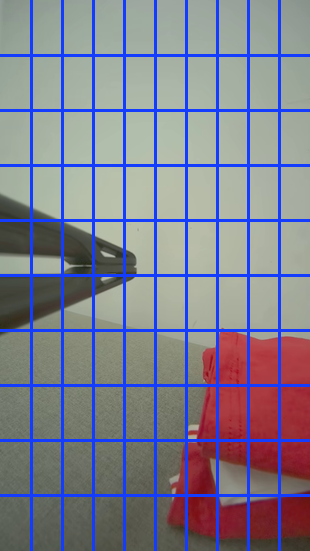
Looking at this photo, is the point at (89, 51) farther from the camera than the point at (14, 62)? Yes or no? no
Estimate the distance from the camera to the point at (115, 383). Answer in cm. 26.3cm
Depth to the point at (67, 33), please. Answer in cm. 60.3cm
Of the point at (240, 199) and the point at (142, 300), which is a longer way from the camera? the point at (142, 300)
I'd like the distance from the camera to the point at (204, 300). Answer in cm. 52.5cm
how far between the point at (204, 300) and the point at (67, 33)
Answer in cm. 85.0cm
